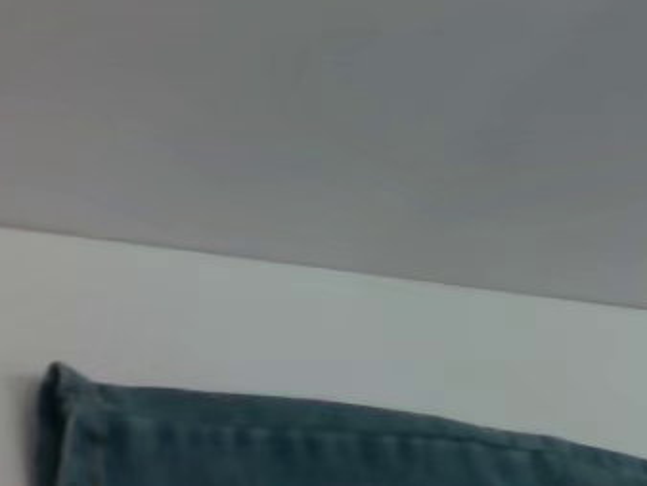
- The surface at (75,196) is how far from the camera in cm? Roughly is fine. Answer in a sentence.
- The camera is 47 cm from the surface at (75,196).
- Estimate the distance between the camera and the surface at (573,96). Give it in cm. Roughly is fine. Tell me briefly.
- Somewhere near 53 cm.
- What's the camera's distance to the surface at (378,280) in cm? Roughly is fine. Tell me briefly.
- Close to 59 cm.
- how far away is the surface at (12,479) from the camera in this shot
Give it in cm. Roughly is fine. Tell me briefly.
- Maybe 38 cm.
